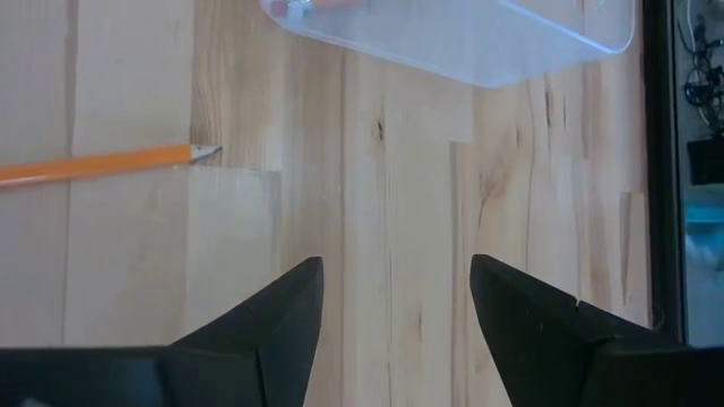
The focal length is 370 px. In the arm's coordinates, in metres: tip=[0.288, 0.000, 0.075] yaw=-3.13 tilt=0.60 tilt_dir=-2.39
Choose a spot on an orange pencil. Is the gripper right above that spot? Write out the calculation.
Orange pencil: pixel (94, 165)
Going straight down, the gripper lands at: (302, 245)
Offset right in the picture ≈ -0.091 m
Offset up in the picture ≈ 0.036 m
Picture right, in the arm's axes = (cos(yaw), sin(yaw)) = (cos(-3.13), sin(-3.13)) = (-1.000, -0.012)
Picture up, in the arm's axes = (-sin(yaw), cos(yaw)) = (0.012, -1.000)
Move = offset right × picture right + offset up × picture up = -0.091 × (-1.000, -0.012) + 0.036 × (0.012, -1.000) = (0.091, -0.035) m
Target = tip + move = (0.288, 0.000) + (0.091, -0.035) = (0.379, -0.035) m
Length of the move = √(0.091² + (-0.035)²) = 0.097 m
Lined up (within 0.02 m)? 0.097 ≥ 0.02, so no
